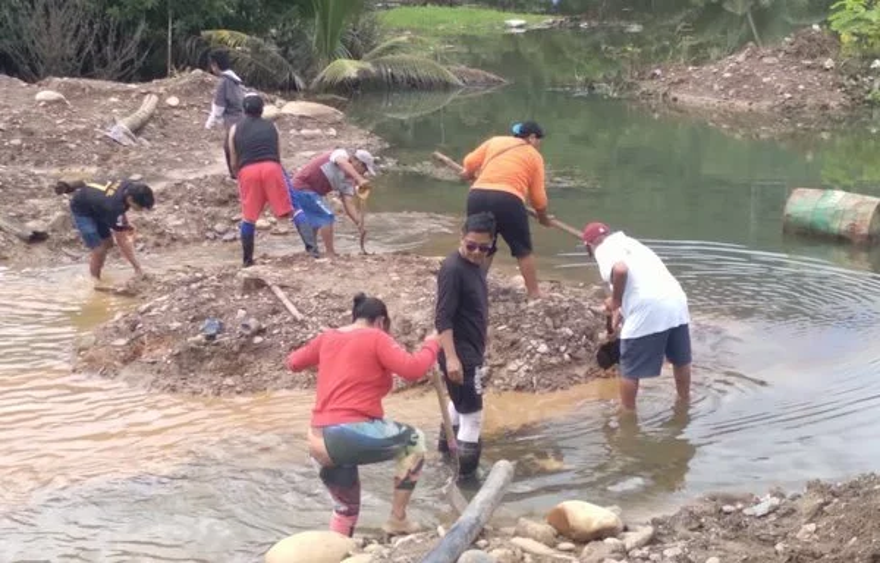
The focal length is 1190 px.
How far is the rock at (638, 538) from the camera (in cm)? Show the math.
Edge pixels: (622, 544), (655, 530)
Real size ≈ 17.1 cm
Size in pixels = √((655 − 622)² + (544 − 530)²) = 36 px
Distance from the camera = focal length × real size ÷ size in pixels = 1190 × 17.1 ÷ 36 = 565.2 cm
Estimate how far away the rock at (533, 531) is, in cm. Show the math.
Edge pixels: (516, 524), (557, 537)
Real size ≈ 21.7 cm
Size in pixels = √((557 − 516)² + (537 − 524)²) = 43 px
Distance from the camera = focal length × real size ÷ size in pixels = 1190 × 21.7 ÷ 43 = 600.5 cm
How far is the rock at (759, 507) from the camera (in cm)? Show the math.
Edge pixels: (748, 515), (778, 497)
Real size ≈ 18.5 cm
Size in pixels = √((778 − 748)² + (515 − 497)²) = 35 px
Distance from the camera = focal length × real size ÷ size in pixels = 1190 × 18.5 ÷ 35 = 629.0 cm
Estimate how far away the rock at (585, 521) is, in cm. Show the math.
Edge pixels: (548, 512), (621, 532)
Real size ≈ 37.5 cm
Size in pixels = √((621 − 548)² + (532 − 512)²) = 76 px
Distance from the camera = focal length × real size ÷ size in pixels = 1190 × 37.5 ÷ 76 = 587.2 cm
